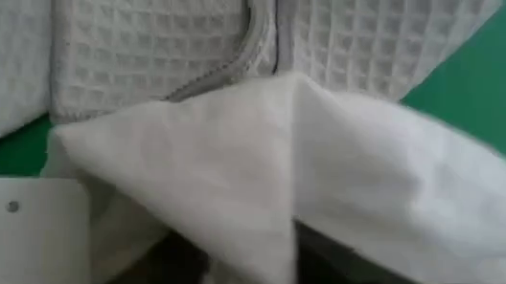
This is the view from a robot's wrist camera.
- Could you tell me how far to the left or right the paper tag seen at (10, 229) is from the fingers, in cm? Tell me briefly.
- From here, 6 cm to the left.
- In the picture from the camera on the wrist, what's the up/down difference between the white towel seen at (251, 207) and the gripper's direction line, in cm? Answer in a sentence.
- Shift 2 cm up to line up.
